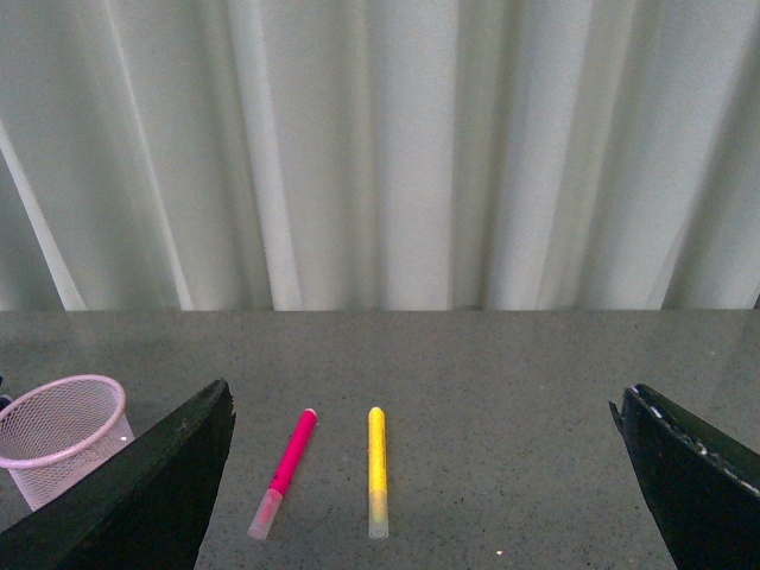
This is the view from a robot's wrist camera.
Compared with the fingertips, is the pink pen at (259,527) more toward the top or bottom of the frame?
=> The pink pen at (259,527) is closer to the bottom edge than the fingertips.
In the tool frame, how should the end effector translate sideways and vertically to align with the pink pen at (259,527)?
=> The in-plane displacement from the gripper axis to the pink pen at (259,527) amounts to 10.2 centimetres to the left and 27.1 centimetres down.
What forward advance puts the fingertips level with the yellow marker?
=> Depth-wise, along the approach, the yellow marker lies in front of the fingers by 19.0 centimetres.
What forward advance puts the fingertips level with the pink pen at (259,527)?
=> Depth-wise, along the approach, the pink pen lies in front of the fingers by 14.6 centimetres.
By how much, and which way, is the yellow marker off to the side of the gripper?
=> The lateral shift required before the jaws line up with the yellow marker is 1.1 centimetres to the left.
